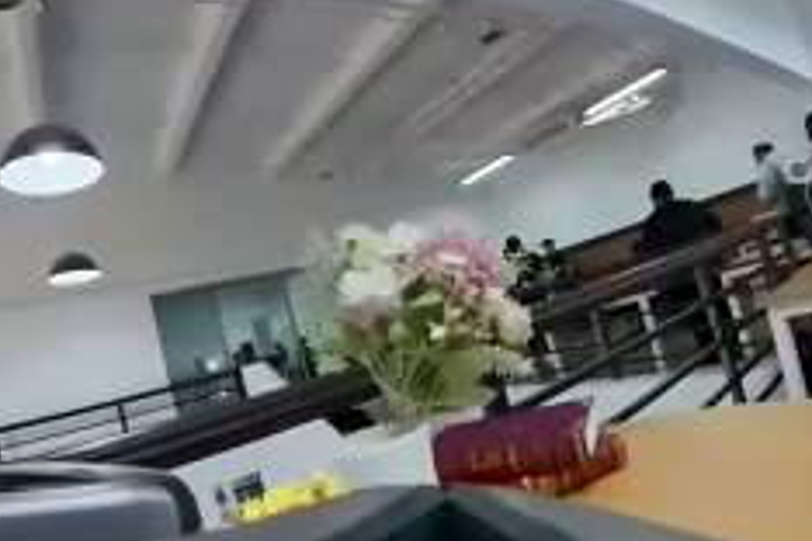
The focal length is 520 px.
Estimate the flowers's real width, not how big it looks in the image. Tell me briefly.
For the flowers, the width is 13.6 cm.
Could you estimate how far the flowers is from the camera? Tell me briefly.
The scene depth at the flowers is 34.9 cm.
